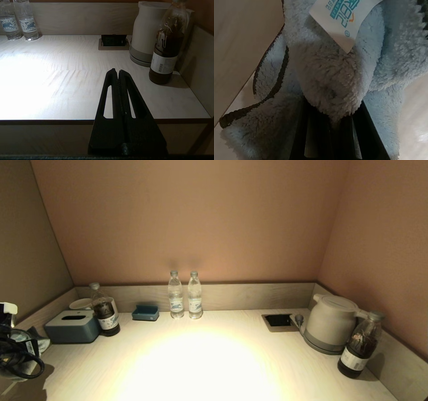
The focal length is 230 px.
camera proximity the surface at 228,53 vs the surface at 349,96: the surface at 349,96
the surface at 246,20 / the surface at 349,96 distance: 5.4 inches
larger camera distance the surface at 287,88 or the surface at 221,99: the surface at 221,99
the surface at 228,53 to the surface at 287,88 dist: 4.2 inches
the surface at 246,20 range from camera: 7.8 inches
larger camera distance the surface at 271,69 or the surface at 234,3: the surface at 234,3
